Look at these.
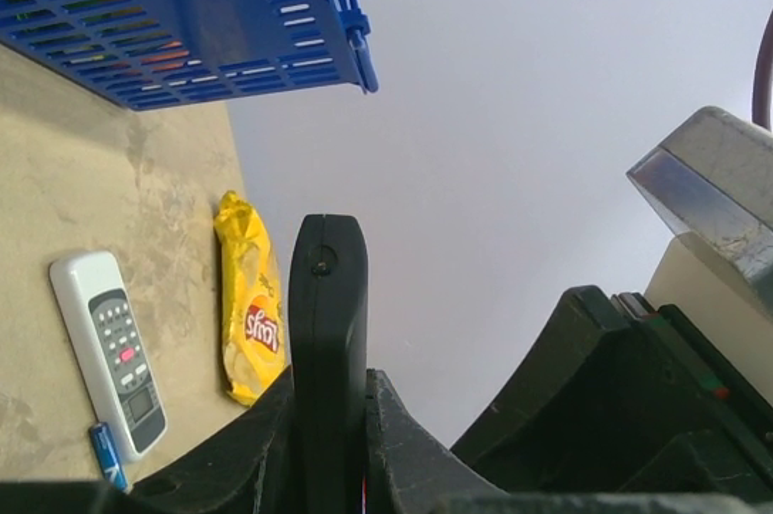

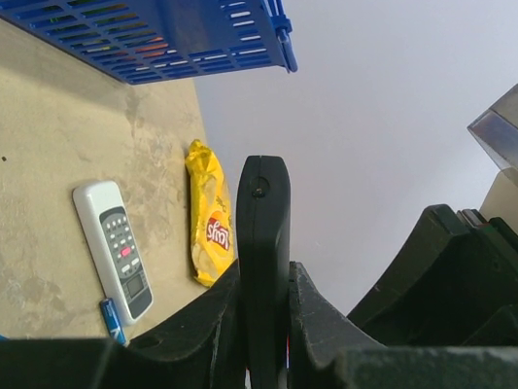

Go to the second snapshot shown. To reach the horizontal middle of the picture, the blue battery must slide right.
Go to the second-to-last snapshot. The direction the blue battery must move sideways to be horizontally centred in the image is right.
